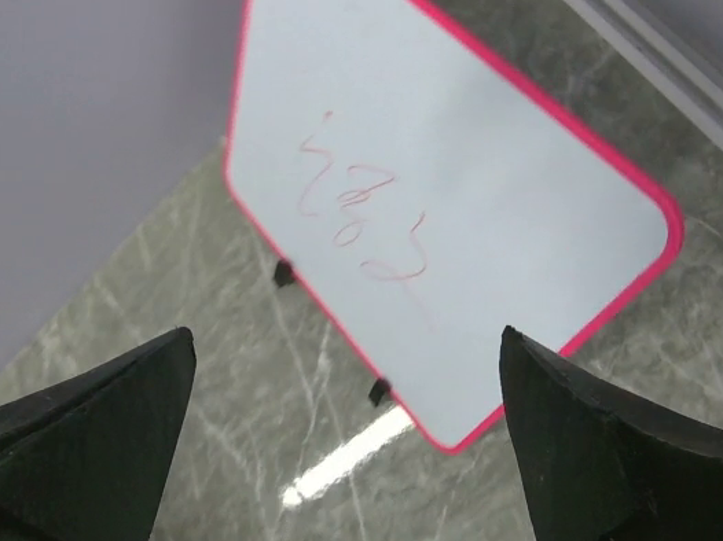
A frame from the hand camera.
Depth-wise, of point column 652, row 519 and point column 330, row 407, the nearer is point column 652, row 519.
Depth-wise, of the whiteboard located at column 461, row 197 and point column 716, row 365, the nearer is the whiteboard located at column 461, row 197.
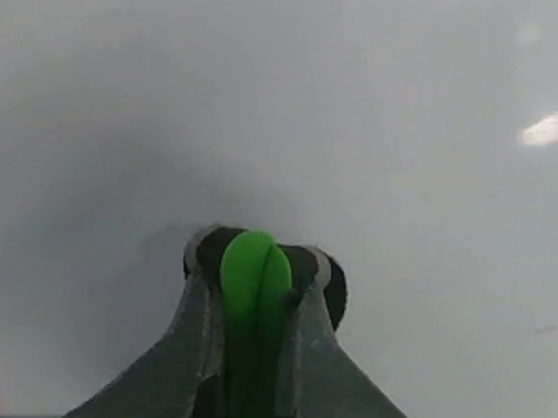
Depth-wise, of point column 447, row 377 and the small green block located at column 254, row 273, the nearer is the small green block located at column 254, row 273.
Depth-wise, of point column 31, row 381 and point column 112, row 400, the nearer is point column 112, row 400.
